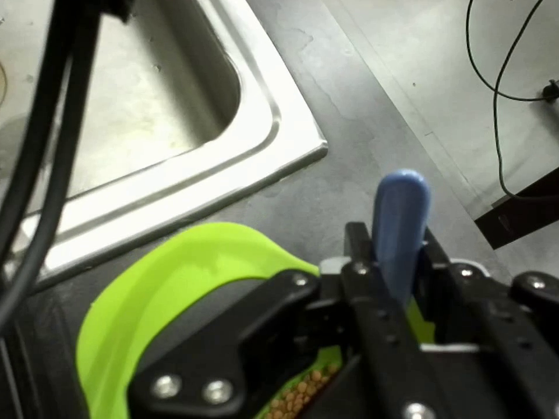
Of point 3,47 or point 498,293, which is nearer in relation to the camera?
point 498,293

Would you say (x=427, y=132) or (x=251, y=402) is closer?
(x=251, y=402)

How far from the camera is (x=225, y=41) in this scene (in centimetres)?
31.8

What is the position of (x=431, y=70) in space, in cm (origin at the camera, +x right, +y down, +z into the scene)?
(52.6, -48.2, 143.8)

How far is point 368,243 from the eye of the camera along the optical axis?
5.76 inches

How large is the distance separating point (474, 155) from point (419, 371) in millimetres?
1416

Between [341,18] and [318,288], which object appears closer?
[318,288]

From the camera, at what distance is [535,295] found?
110 millimetres

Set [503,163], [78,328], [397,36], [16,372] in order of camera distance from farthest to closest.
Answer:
[397,36], [503,163], [78,328], [16,372]

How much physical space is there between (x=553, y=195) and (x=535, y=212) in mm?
54

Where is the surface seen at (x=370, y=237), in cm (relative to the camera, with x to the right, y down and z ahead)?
(3.3, 1.0, 15.0)

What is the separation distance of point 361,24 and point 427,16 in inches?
9.99

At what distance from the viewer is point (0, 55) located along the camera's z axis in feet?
1.50

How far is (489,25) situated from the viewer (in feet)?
5.00

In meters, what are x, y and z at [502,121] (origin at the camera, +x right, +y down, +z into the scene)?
(0.752, -0.296, 1.387)

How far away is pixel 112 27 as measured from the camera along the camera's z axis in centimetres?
46.7

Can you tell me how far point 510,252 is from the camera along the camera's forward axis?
1.25 m

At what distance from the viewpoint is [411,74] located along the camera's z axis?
1427 millimetres

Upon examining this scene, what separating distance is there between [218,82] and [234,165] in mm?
124

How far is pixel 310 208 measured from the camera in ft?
0.92

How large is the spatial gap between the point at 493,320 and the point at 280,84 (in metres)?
0.25

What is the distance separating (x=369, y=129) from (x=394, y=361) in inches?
9.54

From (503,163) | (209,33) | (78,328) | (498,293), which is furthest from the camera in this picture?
(503,163)
